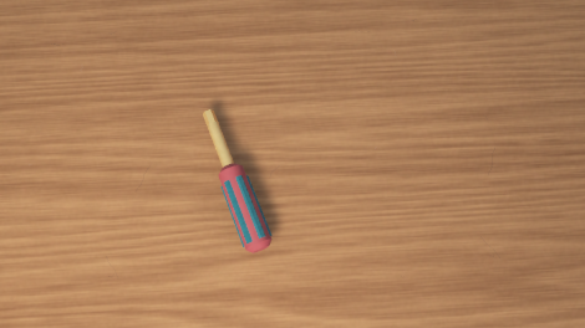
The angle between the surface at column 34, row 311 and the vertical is 90°.
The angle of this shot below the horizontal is 71°.
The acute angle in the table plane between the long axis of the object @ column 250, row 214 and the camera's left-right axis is 67°.
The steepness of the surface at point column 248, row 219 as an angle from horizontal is 7°.
